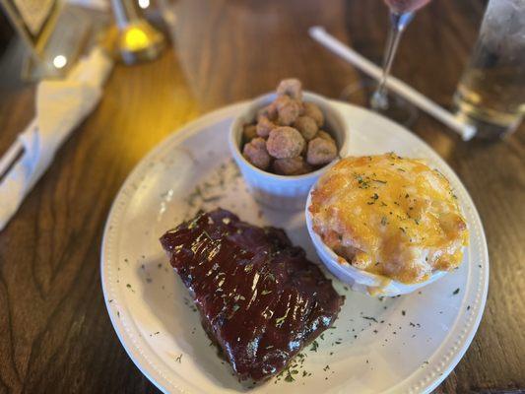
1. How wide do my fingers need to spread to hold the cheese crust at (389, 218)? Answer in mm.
Close to 99mm.
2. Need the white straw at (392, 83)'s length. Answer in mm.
About 183mm, I think.
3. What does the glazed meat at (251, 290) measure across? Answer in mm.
My estimate is 80mm.
